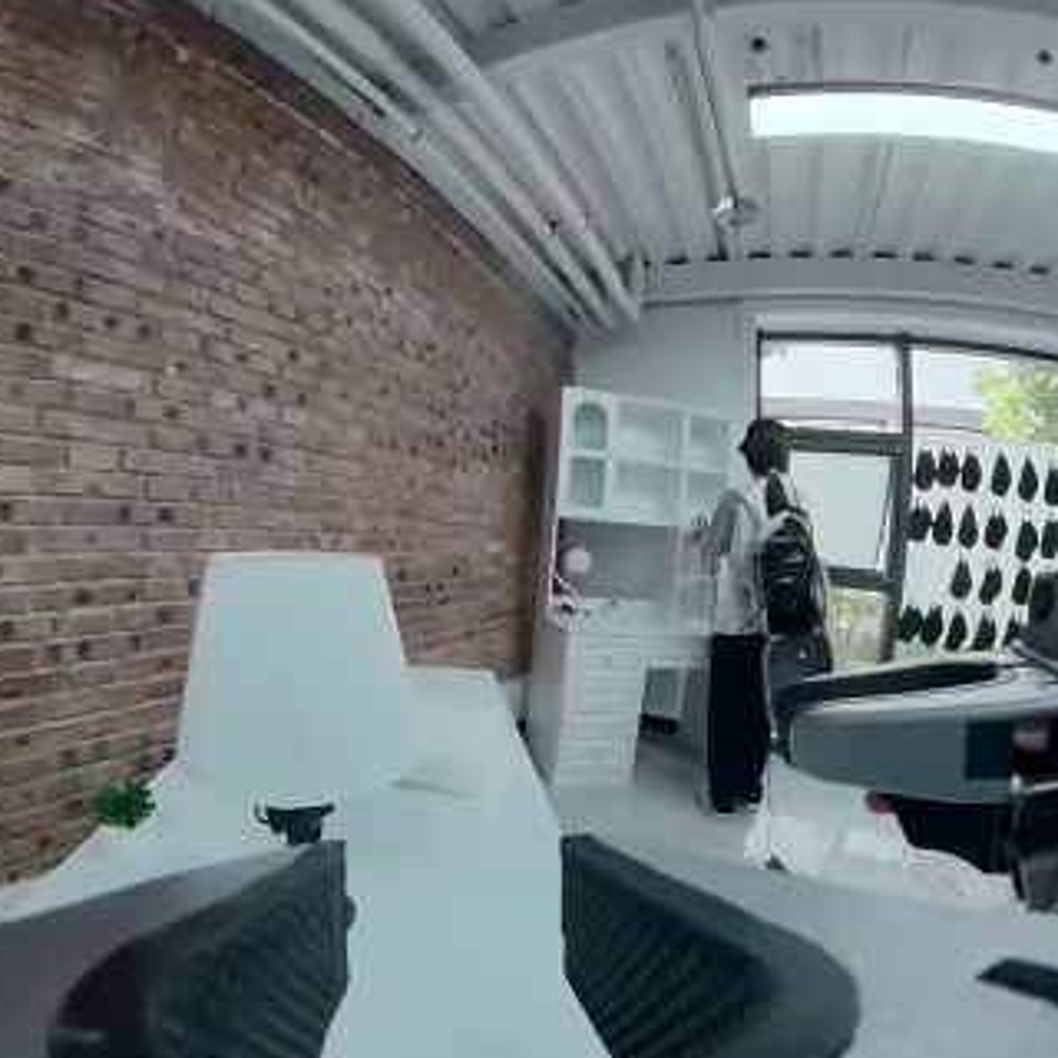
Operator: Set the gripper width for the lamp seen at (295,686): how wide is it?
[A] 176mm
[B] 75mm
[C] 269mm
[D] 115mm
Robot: [A]
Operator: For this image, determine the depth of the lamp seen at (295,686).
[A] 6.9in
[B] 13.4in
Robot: [B]
